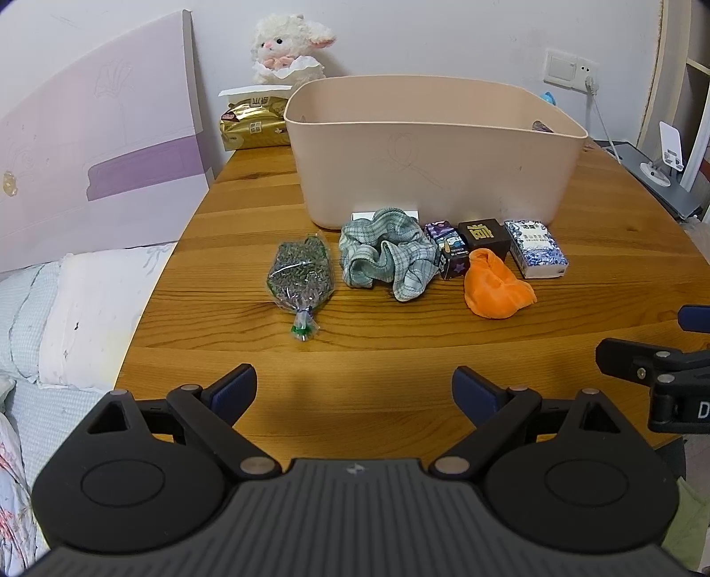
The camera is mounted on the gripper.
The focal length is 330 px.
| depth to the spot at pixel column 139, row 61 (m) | 0.45 |
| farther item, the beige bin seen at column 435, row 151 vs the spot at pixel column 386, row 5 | spot at pixel column 386, row 5 |
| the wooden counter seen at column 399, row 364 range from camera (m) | 0.22 |
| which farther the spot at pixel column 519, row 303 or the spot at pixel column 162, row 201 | spot at pixel column 162, row 201 |
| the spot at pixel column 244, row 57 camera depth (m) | 0.54 |
